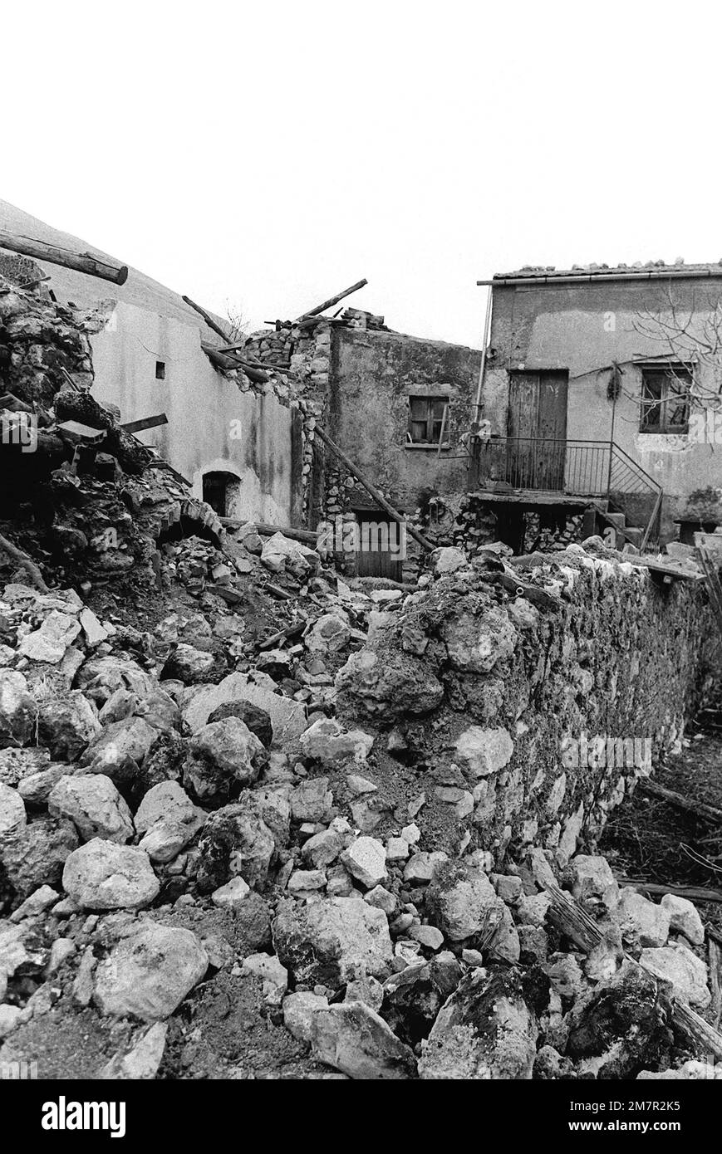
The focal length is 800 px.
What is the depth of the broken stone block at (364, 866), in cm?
266.6
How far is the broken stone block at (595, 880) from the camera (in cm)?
369.5
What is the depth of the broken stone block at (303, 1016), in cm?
218.8
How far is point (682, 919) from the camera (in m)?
3.965
